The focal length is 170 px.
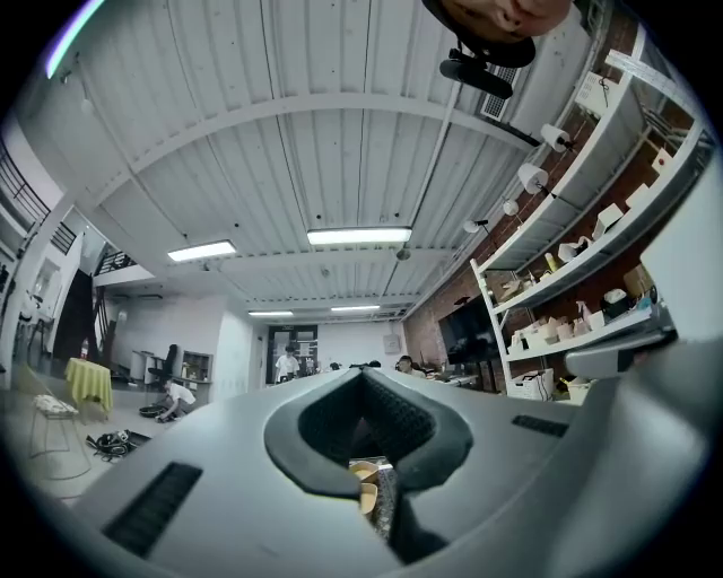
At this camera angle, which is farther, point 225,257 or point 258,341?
point 258,341

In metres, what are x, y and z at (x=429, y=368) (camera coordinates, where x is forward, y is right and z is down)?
(3.759, 1.730, 2.015)

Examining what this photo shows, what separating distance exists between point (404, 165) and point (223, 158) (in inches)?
73.85

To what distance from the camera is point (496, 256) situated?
1272 millimetres

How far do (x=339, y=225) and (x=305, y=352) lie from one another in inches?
168.34

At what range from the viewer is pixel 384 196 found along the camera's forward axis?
1896mm

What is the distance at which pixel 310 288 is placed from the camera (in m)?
3.92

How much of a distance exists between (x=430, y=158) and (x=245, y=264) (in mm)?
3042

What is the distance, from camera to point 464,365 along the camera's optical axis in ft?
7.85

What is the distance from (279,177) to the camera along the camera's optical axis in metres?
1.53

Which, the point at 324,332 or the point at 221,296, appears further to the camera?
the point at 324,332

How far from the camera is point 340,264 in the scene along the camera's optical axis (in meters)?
3.15

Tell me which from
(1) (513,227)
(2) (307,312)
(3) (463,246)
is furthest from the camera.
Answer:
(2) (307,312)

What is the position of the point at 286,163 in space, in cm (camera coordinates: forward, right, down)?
(140.4, -72.4, -123.5)

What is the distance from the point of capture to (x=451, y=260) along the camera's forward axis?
9.213 ft

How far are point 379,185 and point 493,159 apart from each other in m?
1.39

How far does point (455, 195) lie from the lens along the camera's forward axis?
187.6cm
